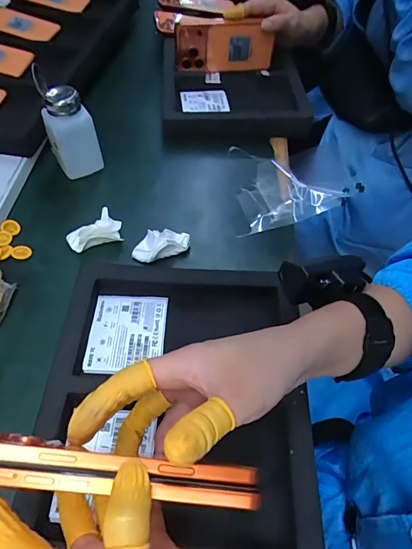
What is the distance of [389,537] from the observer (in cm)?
26.4

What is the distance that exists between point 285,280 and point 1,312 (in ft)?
0.93

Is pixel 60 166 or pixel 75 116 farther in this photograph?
pixel 60 166

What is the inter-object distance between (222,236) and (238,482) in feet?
1.02

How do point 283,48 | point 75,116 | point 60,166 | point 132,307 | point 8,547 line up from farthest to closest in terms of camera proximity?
point 283,48
point 60,166
point 75,116
point 132,307
point 8,547

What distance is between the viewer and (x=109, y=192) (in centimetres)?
50.9

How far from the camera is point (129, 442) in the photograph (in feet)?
0.89

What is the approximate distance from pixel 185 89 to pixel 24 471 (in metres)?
0.55

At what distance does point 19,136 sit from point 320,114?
507 mm

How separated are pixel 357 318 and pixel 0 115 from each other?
517mm

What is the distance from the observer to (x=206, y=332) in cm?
43.6

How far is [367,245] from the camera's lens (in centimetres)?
73.3

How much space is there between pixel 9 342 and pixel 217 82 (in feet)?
1.59

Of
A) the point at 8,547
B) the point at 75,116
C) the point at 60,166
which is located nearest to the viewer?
the point at 8,547

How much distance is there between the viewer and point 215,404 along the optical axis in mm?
214

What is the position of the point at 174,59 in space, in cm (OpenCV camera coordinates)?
(-4.8, -33.3, 60.2)

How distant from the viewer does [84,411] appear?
0.745 ft

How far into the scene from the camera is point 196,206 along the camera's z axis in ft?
1.62

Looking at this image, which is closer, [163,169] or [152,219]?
[152,219]

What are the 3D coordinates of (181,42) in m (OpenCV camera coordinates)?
(-0.036, -0.351, 0.586)

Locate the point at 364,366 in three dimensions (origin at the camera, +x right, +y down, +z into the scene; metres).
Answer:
(0.117, 0.068, 0.286)

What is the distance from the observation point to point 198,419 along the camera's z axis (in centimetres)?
20.7

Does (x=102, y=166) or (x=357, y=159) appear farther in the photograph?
(x=357, y=159)
